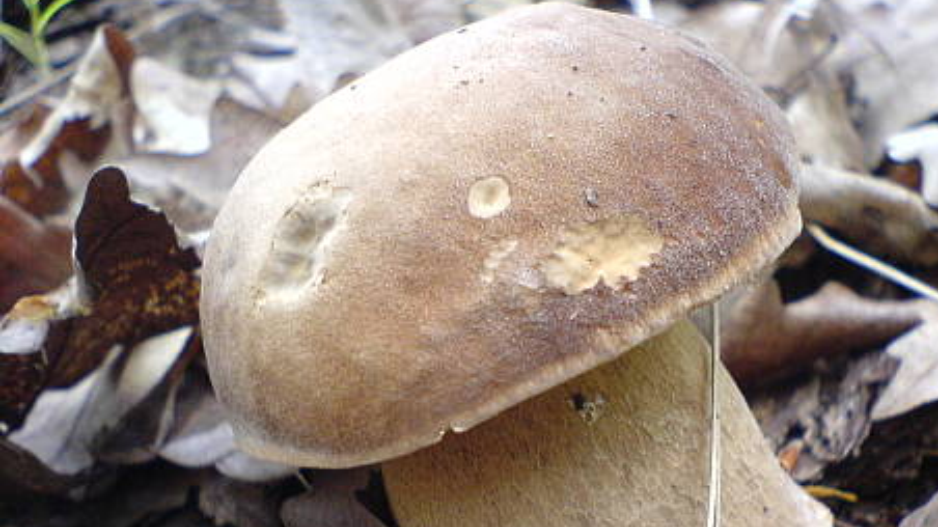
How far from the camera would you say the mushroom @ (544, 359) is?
~0.177 m
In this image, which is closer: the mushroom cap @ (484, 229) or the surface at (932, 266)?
the mushroom cap @ (484, 229)
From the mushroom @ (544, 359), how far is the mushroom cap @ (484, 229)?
~0.018 m
